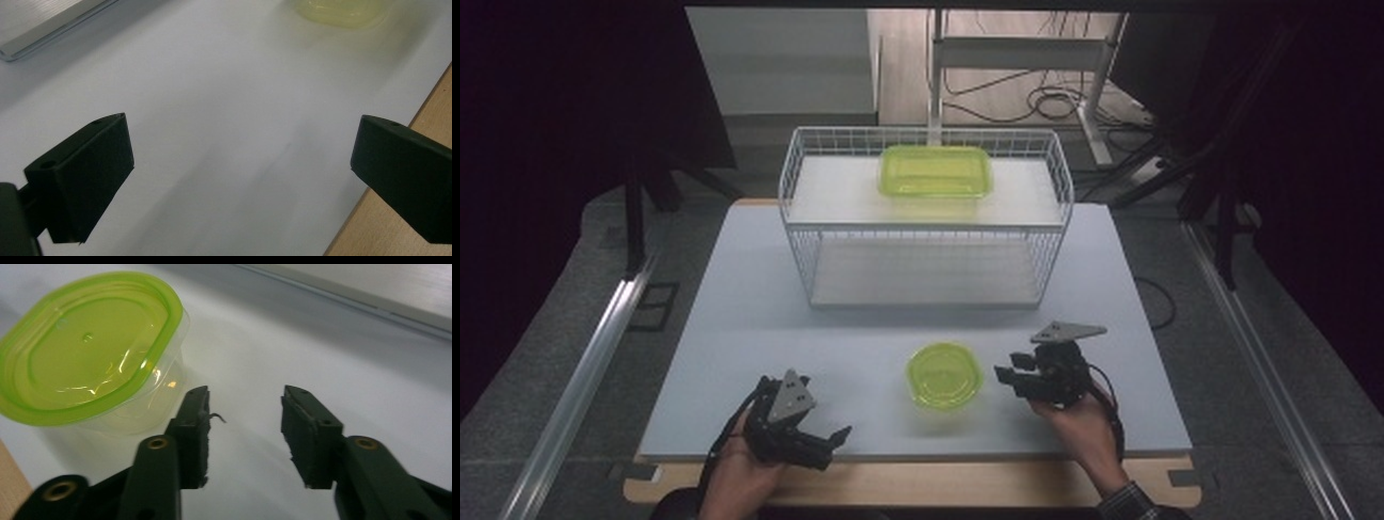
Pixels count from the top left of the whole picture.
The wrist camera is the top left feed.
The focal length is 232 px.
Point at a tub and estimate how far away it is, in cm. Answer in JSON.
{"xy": [343, 12], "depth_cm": 18.9}
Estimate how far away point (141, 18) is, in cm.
20.0
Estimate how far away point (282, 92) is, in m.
0.154
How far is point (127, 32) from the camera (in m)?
0.193
